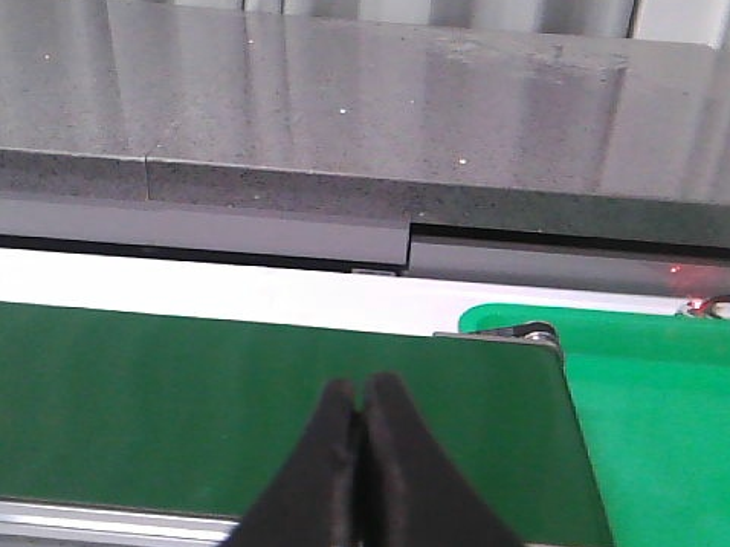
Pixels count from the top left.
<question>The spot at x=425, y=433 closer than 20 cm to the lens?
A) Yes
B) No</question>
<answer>A)</answer>
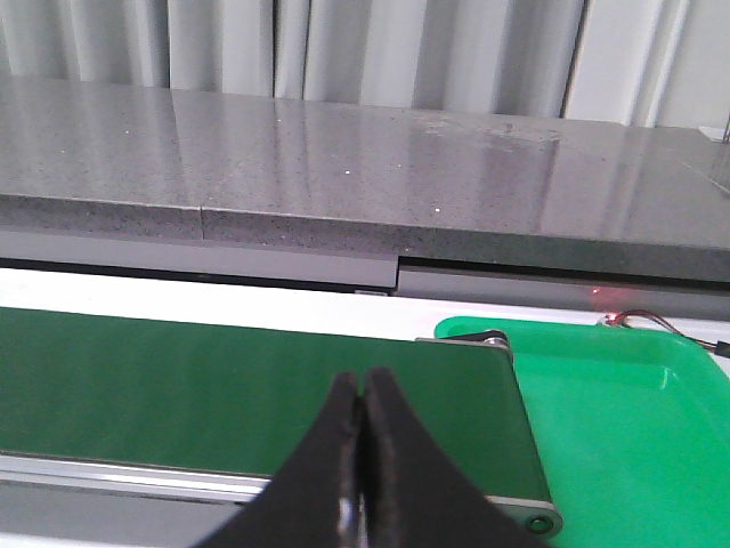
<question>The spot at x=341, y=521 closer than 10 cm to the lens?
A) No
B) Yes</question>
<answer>B)</answer>
